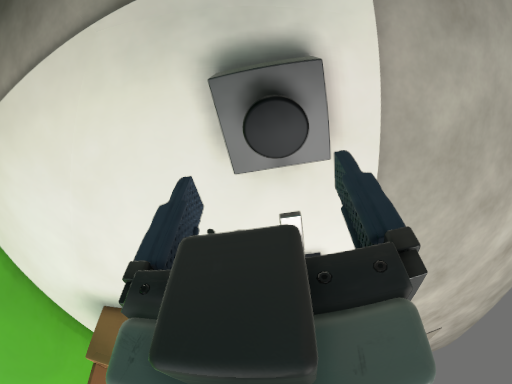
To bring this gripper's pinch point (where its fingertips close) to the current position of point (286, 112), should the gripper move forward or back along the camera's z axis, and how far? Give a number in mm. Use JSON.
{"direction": "forward", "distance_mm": 54}

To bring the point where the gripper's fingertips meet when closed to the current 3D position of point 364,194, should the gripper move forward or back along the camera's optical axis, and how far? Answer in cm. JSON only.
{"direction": "back", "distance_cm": 5.3}

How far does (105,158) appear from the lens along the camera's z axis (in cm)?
33.0

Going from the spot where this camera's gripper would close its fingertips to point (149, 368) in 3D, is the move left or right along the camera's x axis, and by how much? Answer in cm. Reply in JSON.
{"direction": "left", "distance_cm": 3.5}

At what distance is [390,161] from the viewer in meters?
0.365

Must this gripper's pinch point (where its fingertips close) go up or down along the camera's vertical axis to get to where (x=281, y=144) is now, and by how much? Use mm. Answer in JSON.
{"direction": "up", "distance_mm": 40}

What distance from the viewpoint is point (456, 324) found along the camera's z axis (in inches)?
41.21

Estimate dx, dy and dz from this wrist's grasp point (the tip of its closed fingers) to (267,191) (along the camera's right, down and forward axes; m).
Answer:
(0.012, 0.007, 0.206)

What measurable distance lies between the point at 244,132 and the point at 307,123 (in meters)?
0.062

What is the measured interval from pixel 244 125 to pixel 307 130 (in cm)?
6.1

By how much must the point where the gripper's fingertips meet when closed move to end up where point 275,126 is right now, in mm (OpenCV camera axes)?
(13, -55, 63)

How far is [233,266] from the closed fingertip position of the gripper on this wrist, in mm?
112

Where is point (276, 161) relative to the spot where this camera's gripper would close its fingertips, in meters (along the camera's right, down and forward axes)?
(0.019, -0.028, 0.119)

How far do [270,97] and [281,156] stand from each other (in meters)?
0.062

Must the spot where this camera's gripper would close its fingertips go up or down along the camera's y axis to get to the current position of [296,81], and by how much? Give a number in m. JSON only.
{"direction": "up", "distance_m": 0.105}

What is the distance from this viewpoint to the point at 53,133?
29.8 centimetres

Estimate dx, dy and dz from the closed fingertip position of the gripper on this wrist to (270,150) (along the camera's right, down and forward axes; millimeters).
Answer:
(9, -34, 78)

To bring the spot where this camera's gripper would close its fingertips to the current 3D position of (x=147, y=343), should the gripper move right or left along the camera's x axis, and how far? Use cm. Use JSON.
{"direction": "left", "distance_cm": 3.8}

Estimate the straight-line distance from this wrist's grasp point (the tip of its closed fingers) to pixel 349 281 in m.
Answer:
0.104

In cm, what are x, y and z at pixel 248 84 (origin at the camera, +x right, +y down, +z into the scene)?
(-0.8, -11.0, 22.4)
